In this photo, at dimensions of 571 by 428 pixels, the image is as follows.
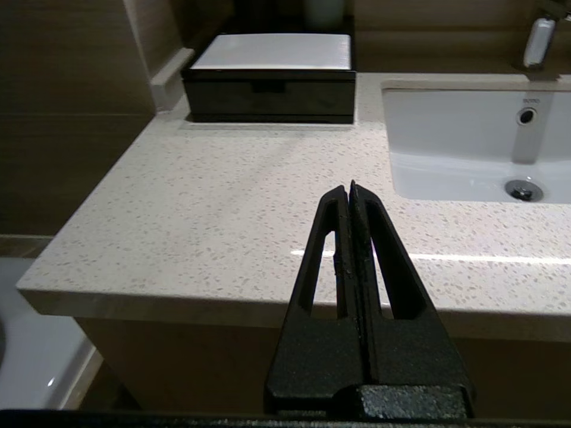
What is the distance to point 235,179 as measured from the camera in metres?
0.424

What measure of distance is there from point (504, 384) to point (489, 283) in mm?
139

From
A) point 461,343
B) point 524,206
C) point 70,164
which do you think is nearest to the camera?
point 461,343

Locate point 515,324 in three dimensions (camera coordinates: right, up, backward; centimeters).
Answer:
(17.6, -8.5, -28.0)

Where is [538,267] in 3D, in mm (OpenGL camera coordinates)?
(207, -44, -298)

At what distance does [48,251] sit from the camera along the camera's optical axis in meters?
0.364

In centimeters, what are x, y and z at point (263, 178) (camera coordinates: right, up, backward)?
(-2.2, 3.8, -42.1)

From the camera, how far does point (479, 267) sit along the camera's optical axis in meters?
0.304

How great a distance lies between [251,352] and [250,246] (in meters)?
0.108

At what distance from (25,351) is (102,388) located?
0.395 feet

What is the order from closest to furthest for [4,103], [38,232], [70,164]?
[4,103], [70,164], [38,232]

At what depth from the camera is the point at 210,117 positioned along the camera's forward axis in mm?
519

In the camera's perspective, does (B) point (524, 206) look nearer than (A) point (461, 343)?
No

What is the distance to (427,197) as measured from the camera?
0.591 meters

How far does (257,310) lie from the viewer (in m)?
0.309

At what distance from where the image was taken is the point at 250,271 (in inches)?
12.73

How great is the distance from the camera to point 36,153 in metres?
0.642

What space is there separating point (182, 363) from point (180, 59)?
0.432 metres

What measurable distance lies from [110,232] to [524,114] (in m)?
0.622

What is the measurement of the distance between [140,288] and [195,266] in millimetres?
46

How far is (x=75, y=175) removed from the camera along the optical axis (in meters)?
0.659

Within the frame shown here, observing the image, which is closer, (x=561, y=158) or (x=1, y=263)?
(x=561, y=158)

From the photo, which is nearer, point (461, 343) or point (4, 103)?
point (461, 343)
